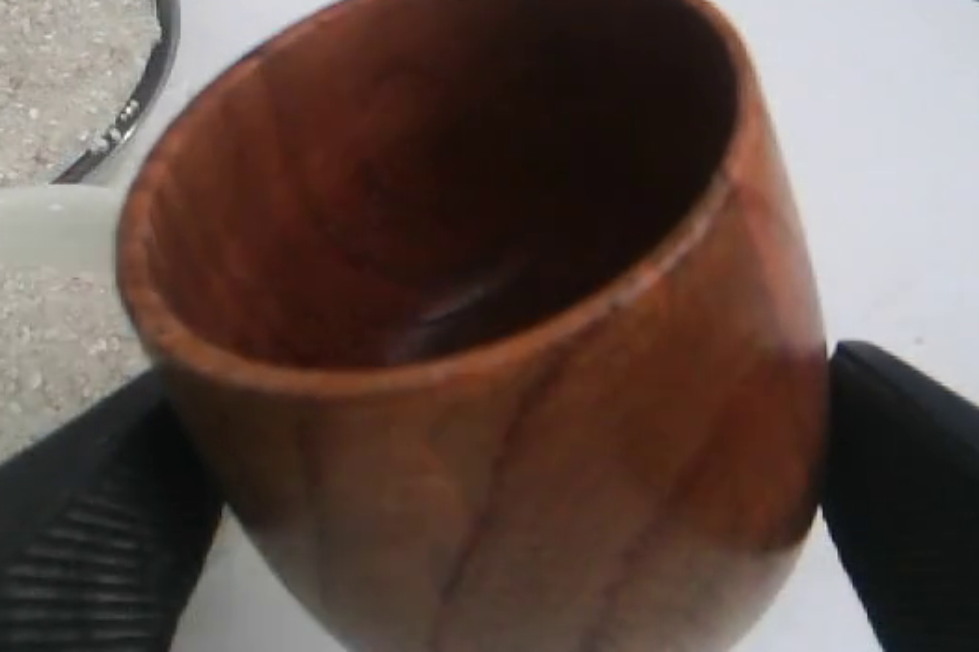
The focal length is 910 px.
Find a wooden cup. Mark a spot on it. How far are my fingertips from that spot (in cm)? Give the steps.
Where the fingertips would meet: pixel (520, 468), depth ≈ 12.0 cm
Wooden cup: pixel (466, 276), depth ≈ 14.0 cm
Forward = object depth - fingertip depth = 14.0 - 12.0 = 2.0 cm
Right of the fingertips ≈ -0.8 cm
Down from the fingertips ≈ -2.4 cm
Total distance = sqrt(forward^2 + right^2 + down^2) = sqrt(2.0^2 + (-0.8)^2 + (-2.4)^2) = 3.2 cm
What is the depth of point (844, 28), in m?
0.399
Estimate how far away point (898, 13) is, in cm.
40.8
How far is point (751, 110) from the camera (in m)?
0.083
